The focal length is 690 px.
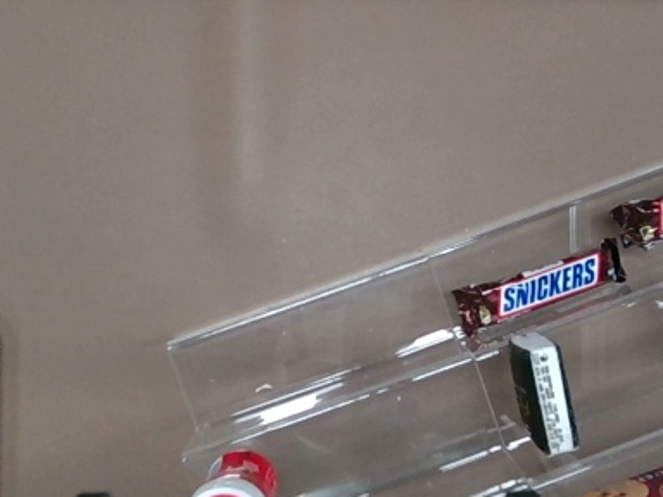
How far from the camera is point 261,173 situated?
576 mm

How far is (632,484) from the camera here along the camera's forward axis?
1.379 ft

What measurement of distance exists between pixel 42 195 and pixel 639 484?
0.495 meters

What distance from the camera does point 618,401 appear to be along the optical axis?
56.9 centimetres

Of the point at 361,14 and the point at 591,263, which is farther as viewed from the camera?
the point at 361,14

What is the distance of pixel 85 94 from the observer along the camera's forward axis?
0.576 m

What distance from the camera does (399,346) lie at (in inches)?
22.61

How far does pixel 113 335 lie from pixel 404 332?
0.243 meters

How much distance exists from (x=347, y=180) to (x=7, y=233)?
28.2 centimetres

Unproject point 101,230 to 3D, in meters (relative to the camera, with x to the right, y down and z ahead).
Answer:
(-0.190, -0.015, 0.575)

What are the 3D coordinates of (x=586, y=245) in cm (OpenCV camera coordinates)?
(21.5, -0.2, 57.1)

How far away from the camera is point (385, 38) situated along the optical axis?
0.577m

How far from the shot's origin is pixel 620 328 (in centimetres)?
56.8

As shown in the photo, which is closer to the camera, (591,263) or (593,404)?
(591,263)

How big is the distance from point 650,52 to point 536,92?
0.103m

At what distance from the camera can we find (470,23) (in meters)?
0.577

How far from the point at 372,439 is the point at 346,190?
210 mm

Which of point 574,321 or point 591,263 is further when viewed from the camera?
point 574,321

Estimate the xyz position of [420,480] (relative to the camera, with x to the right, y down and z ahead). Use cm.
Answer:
(7.5, 19.6, 57.0)

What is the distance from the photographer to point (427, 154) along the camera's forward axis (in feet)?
1.890

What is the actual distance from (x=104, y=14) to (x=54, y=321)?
0.841 feet
